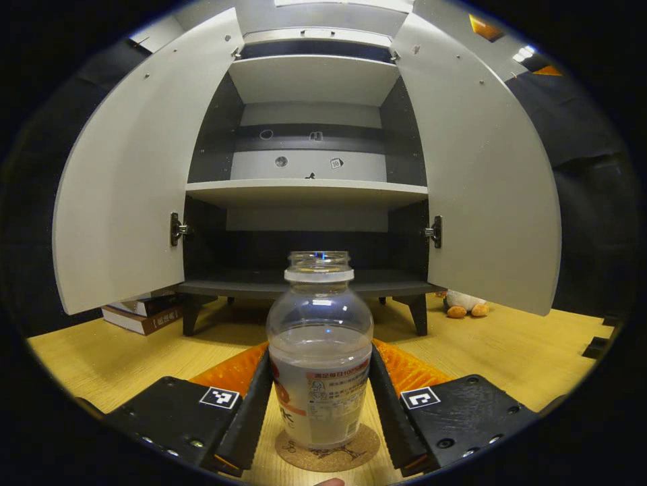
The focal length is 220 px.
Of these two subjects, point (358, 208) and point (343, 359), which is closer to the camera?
point (343, 359)

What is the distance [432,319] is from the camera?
1.533 feet

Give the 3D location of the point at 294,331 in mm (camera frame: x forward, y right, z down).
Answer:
(105, -15, 52)

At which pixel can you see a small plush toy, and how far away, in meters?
[464,305], 0.458 meters

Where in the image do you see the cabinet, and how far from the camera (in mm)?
[305,192], 388 mm

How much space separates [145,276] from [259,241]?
0.369m

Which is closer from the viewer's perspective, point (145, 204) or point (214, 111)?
point (145, 204)

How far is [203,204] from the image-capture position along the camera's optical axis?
0.407 m

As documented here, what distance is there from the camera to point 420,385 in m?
0.078

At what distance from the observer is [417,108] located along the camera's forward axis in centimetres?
34.9

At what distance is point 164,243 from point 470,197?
0.455 m

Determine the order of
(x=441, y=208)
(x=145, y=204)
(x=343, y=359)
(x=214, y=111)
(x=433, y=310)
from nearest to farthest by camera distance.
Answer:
(x=343, y=359) < (x=145, y=204) < (x=441, y=208) < (x=214, y=111) < (x=433, y=310)

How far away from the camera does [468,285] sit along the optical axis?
0.258m

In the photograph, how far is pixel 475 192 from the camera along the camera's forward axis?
9.41 inches

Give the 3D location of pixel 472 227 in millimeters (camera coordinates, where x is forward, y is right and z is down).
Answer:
(253, 207, -26)

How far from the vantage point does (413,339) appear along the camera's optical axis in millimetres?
376

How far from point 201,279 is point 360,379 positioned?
37.8cm

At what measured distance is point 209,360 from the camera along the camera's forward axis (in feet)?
0.920

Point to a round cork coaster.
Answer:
(329, 455)

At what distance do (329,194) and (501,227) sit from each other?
0.297 metres
